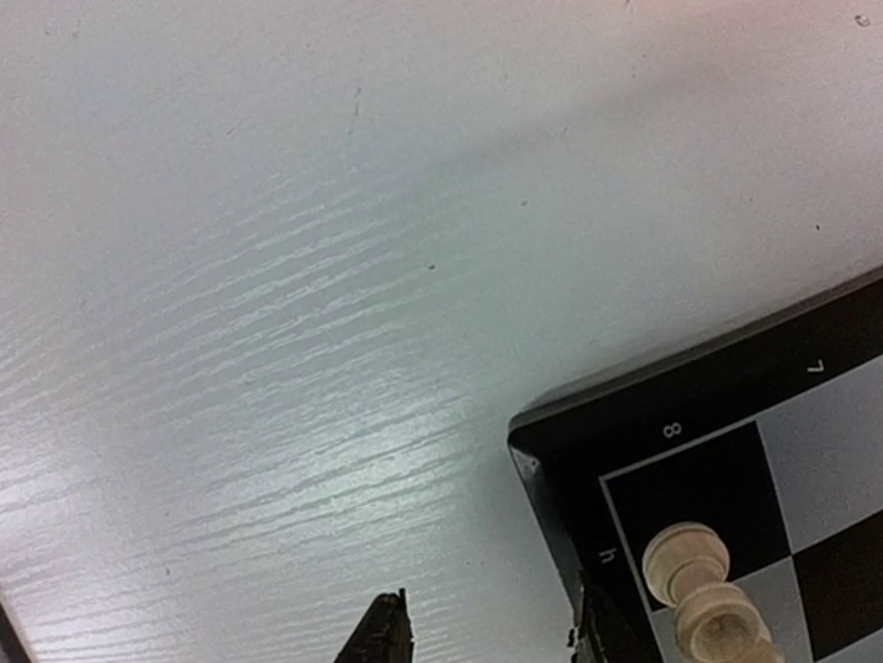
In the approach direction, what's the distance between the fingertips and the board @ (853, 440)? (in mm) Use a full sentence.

Ignoring sideways offset, the board @ (853, 440) is ahead of the fingertips along the gripper's axis by 18 millimetres.

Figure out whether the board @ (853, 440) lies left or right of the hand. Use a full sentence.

The board @ (853, 440) lies to the gripper's right.

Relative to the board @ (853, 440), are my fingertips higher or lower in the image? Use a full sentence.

The fingertips are lower in the image.

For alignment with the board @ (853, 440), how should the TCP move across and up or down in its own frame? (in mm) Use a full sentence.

Aligning the claw with the board @ (853, 440) in the gripper frame takes 74 millimetres to the right and 22 millimetres up.

